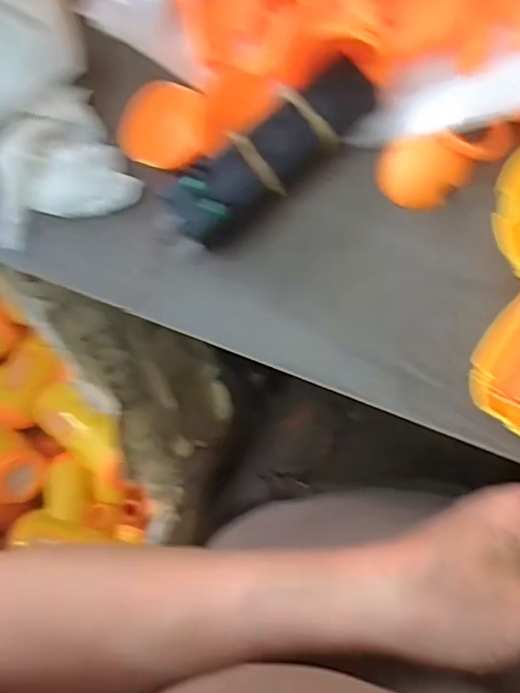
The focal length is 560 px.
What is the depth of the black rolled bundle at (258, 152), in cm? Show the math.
Edges: (177, 230), (367, 77)
Physical size ≈ 11.4 cm
Apparent size = √((367 − 177)² + (230 − 77)²) = 244 px
Depth = focal length × physical size / apparent size = 560 × 11.4 / 244 = 26.2 cm
